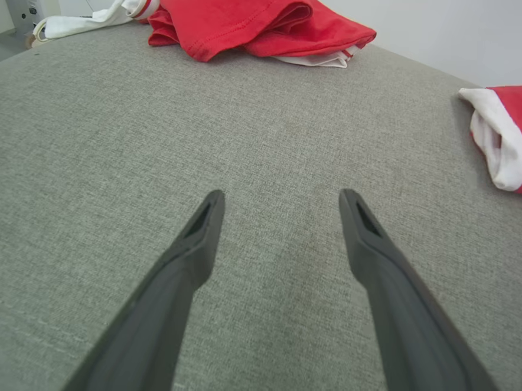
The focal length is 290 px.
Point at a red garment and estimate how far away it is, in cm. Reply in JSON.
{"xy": [255, 12], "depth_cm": 23.2}
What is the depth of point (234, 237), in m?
0.150
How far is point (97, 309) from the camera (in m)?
0.123
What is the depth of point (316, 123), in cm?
21.3
